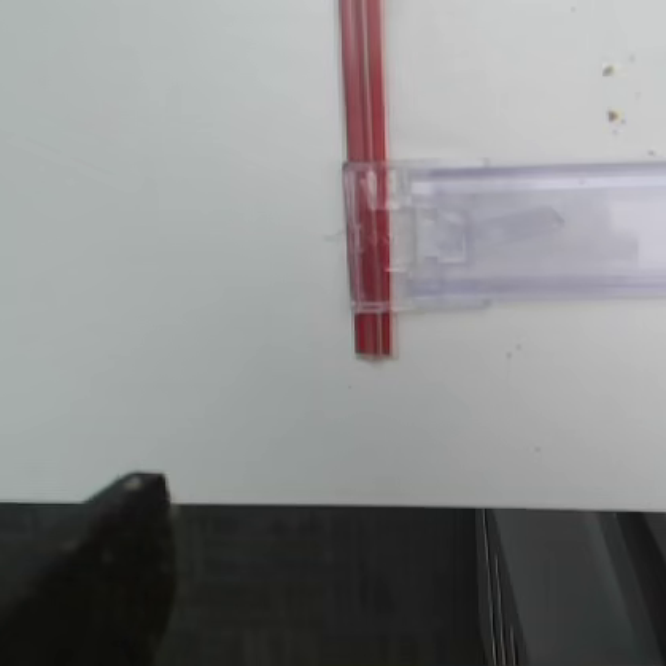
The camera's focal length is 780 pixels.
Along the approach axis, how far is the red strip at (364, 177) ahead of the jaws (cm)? Roughly 10.2 cm ahead of the tips.
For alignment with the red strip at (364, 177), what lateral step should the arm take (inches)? About 0.6 in to the left, I think.
